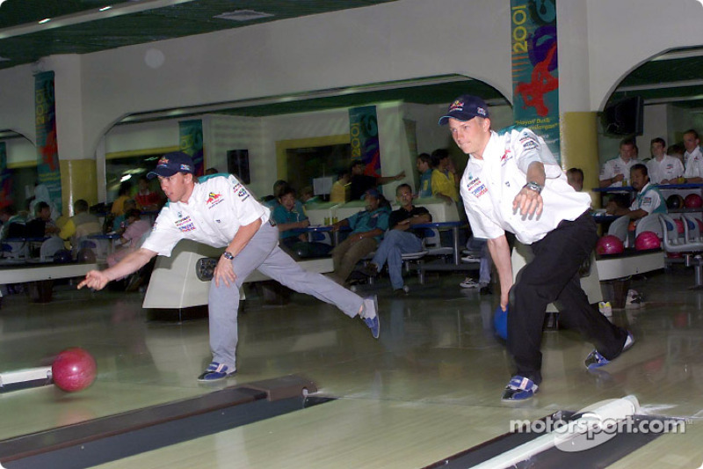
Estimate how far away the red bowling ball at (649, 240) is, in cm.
821.1
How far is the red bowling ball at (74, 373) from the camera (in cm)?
460.2
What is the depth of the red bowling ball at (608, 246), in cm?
720.3
